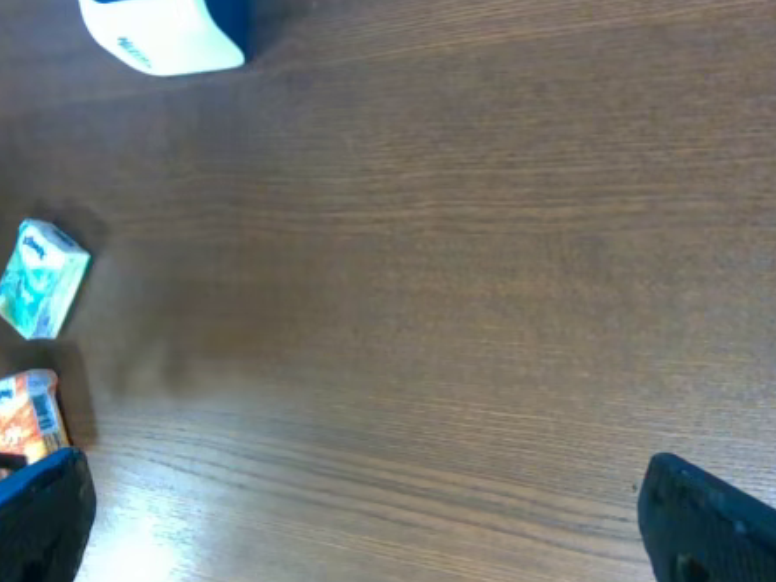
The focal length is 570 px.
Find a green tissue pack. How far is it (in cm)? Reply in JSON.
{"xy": [32, 299], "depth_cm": 40.7}
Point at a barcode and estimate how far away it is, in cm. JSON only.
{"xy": [41, 399], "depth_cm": 41.7}
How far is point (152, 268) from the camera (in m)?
0.404
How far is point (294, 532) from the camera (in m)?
0.361
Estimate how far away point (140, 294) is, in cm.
40.8
